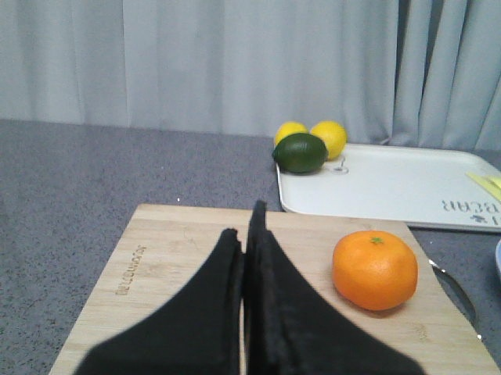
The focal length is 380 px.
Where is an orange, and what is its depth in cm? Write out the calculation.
Location: (374, 265)
Endpoints: (332, 270), (417, 270)
Apparent size = 417 − 332 = 85 px
Real size ≈ 7.1 cm
Distance = focal length × real size ÷ apparent size = 380 × 7.1 ÷ 85 = 31.7 cm
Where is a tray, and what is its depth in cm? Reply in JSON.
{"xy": [421, 187], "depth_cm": 60.2}
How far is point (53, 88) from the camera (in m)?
0.74
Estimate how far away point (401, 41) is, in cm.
69.7
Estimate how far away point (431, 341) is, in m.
0.32
